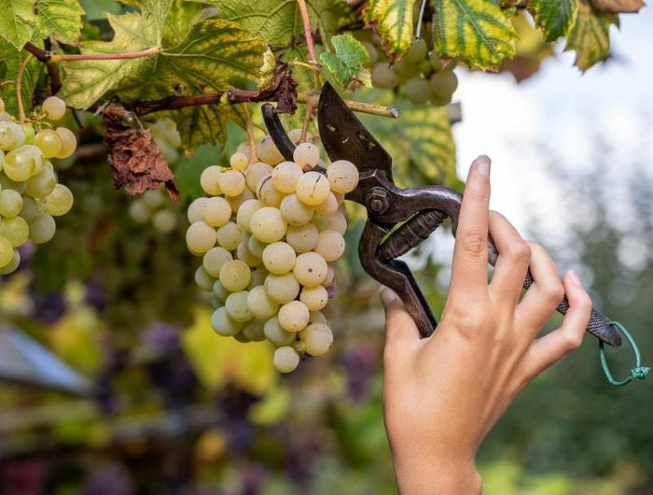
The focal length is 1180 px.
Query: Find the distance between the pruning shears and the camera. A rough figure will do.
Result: 23 inches
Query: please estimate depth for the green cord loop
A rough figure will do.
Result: 24 inches
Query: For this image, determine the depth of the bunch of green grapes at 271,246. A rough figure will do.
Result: 22 inches
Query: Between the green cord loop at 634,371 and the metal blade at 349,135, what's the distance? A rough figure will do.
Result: 7 inches
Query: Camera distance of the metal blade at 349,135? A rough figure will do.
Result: 22 inches
